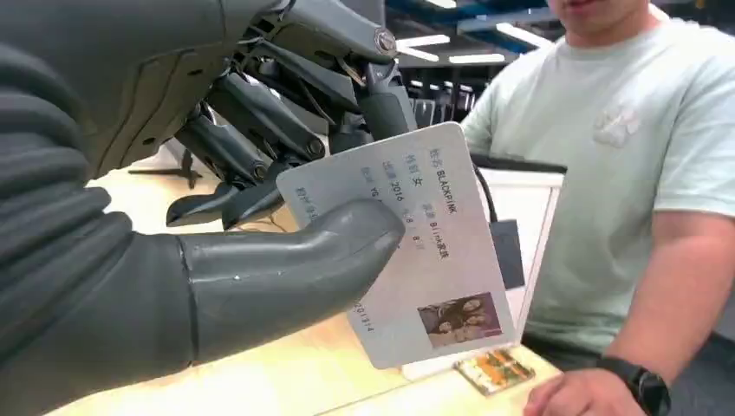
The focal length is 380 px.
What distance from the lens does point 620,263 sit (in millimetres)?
619

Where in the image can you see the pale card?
(424,251)

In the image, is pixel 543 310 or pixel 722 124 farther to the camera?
pixel 543 310

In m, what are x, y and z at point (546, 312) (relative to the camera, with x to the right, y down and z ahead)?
(0.337, 0.189, 0.699)

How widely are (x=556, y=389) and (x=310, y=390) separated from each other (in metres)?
0.259

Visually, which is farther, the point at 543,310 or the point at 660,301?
the point at 543,310

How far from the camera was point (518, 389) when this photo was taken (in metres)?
0.439

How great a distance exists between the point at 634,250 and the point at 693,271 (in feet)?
0.445

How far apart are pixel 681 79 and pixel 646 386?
438 millimetres

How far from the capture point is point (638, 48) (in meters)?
0.585

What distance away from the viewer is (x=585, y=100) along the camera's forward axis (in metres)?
0.630

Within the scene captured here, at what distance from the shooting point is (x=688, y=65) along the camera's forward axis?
0.544 m

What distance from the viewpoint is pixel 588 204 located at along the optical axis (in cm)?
62.0

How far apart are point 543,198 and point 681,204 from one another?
213mm

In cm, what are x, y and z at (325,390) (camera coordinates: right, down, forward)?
(-4.3, 19.2, 40.1)

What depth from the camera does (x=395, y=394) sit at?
16.01 inches

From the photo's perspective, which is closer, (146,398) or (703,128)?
(146,398)

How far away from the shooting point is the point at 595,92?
62.0cm
